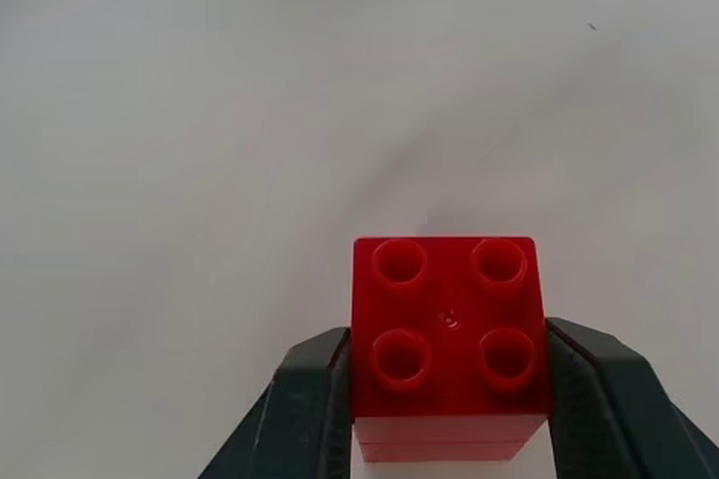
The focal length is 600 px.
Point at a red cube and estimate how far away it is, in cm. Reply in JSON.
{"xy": [449, 328], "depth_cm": 9.0}
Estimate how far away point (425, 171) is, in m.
0.151
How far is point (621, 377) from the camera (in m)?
0.071
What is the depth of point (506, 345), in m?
0.089
